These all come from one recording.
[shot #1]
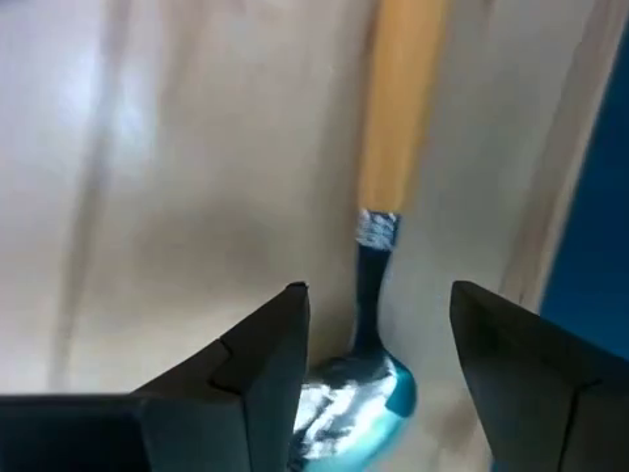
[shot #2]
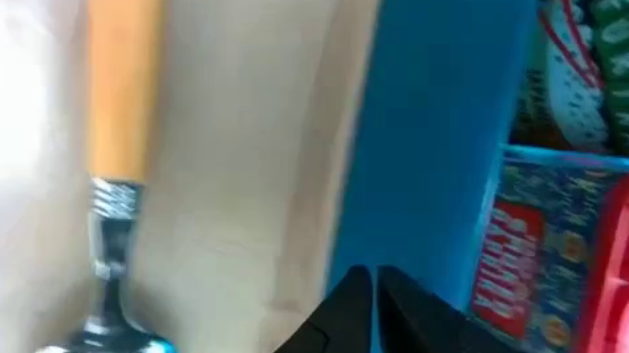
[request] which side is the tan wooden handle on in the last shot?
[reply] left
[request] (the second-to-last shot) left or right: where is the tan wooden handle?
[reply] right
